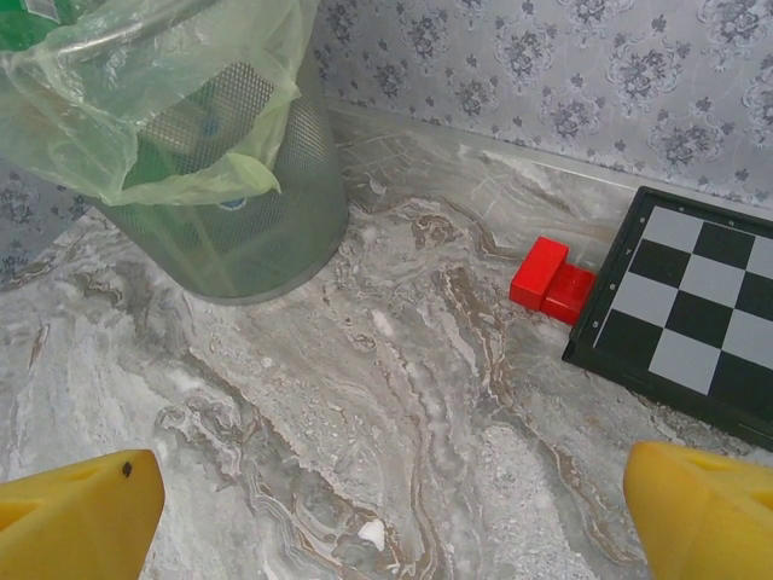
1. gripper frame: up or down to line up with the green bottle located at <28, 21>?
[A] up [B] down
A
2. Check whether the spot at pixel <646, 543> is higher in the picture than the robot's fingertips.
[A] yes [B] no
B
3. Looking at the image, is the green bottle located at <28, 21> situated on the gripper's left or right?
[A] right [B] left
B
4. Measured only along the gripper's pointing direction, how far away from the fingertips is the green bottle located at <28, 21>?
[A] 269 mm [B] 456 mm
A
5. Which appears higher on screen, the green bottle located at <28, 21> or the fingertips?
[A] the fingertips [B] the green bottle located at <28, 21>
B
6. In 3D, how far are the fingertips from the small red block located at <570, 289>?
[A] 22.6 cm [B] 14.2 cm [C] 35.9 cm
C
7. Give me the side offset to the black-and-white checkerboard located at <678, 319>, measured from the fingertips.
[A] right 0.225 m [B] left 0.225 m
A
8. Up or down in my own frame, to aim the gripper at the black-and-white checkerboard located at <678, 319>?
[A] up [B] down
B
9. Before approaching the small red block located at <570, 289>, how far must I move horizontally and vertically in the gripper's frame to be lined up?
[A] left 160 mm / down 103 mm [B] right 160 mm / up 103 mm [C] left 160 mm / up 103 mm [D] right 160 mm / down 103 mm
D
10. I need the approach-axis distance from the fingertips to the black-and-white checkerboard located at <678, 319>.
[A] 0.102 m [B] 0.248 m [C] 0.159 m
B
